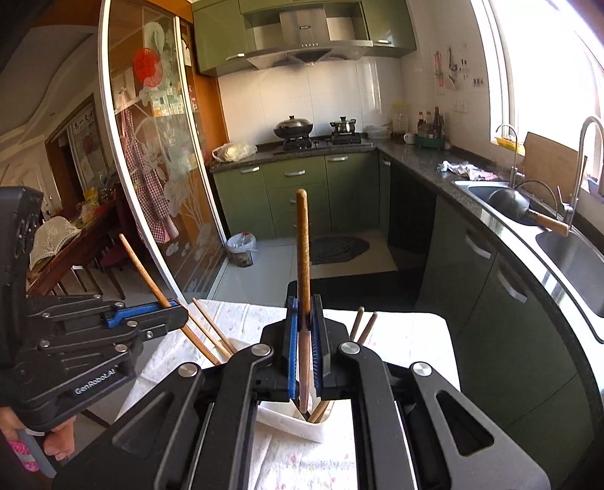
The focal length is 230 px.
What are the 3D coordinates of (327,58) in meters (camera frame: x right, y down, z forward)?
(0.239, -1.687, 1.532)

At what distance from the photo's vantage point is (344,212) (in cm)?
185.0

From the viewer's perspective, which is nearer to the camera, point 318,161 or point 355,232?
point 318,161

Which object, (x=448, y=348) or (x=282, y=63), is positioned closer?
(x=448, y=348)

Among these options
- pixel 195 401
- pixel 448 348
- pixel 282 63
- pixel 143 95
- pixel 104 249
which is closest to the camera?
pixel 195 401

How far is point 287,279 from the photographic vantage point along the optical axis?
168.6cm

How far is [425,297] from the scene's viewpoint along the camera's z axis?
3.319 ft

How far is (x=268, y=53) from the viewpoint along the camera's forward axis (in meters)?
1.23

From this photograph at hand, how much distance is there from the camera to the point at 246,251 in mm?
1813

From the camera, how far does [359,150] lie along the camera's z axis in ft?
5.10

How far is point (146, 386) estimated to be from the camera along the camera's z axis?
1.091 feet

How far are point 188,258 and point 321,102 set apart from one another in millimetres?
1729

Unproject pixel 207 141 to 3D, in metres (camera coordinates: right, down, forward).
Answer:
(-0.757, -0.883, 1.652)

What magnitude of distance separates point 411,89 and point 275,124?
1.32 meters

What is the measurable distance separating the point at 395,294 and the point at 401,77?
197.3cm

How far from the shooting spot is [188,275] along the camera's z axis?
1337mm

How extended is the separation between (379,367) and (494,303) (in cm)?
66.4
